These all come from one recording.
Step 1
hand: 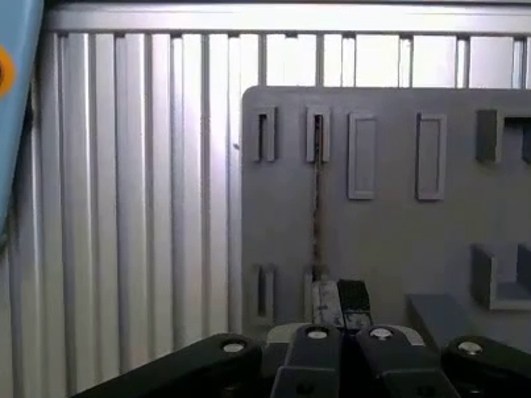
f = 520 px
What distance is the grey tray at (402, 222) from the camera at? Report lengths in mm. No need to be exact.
356
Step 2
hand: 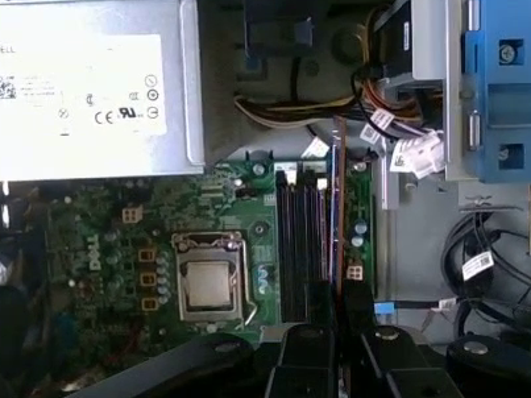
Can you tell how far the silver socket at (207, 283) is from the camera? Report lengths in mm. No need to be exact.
385
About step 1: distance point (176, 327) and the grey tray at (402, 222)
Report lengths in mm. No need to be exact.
177
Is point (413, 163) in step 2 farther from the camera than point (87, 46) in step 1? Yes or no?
No
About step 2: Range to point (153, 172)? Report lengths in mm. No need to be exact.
233
